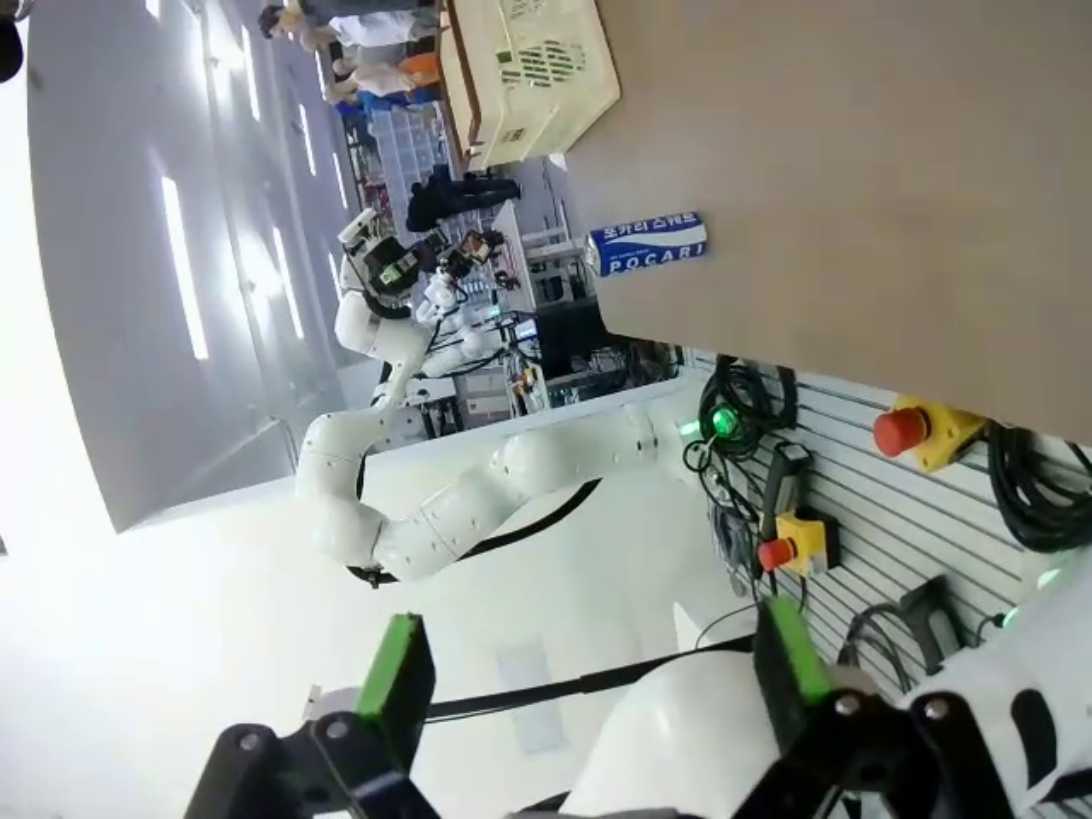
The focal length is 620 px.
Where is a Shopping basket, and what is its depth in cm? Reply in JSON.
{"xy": [531, 70], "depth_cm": 73.0}
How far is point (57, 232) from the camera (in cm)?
185.9
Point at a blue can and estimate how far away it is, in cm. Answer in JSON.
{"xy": [647, 244], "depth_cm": 63.6}
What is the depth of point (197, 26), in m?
3.343
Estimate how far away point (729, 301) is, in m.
0.654
